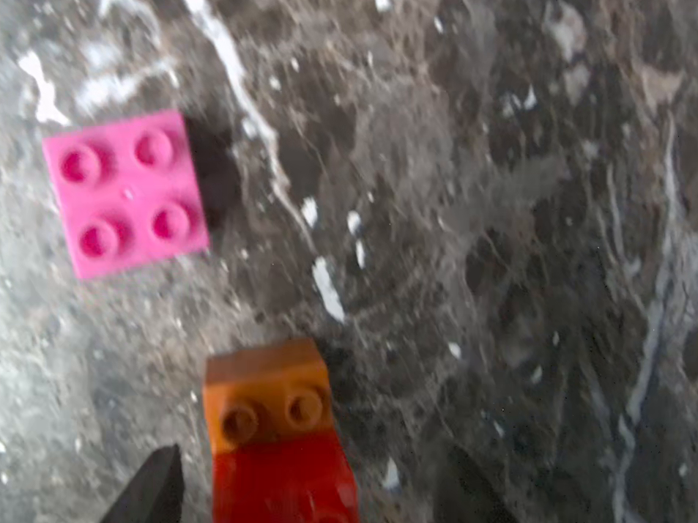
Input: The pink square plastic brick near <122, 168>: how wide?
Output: about 3.1 centimetres
